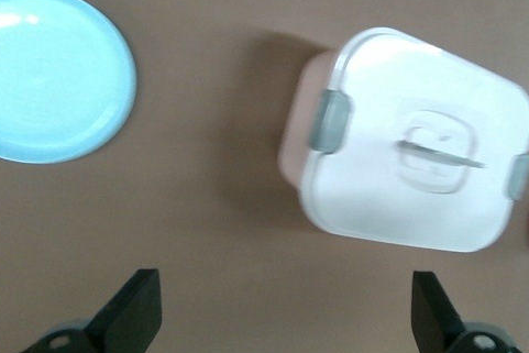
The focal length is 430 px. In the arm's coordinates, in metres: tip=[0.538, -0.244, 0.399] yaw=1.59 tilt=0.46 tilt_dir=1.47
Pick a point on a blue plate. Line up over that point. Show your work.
Blue plate: at (46, 68)
Where the gripper would land: (158, 145)
Error right in the picture ≈ -0.109 m
Error up in the picture ≈ 0.095 m
Picture right, in the arm's axes = (cos(yaw), sin(yaw)) = (cos(1.59), sin(1.59)) = (-0.019, 1.000)
Picture up, in the arm's axes = (-sin(yaw), cos(yaw)) = (-1.000, -0.019)
Move = error right × picture right + error up × picture up = -0.109 × (-0.019, 1.000) + 0.095 × (-1.000, -0.019) = (-0.093, -0.111) m
Goal = tip + move = (0.538, -0.244) + (-0.093, -0.111) = (0.445, -0.355) m
Distance to move = √((-0.093)² + (-0.111)²) = 0.145 m
Lined up already (within 0.02 m)? 0.145 ≥ 0.02, so no
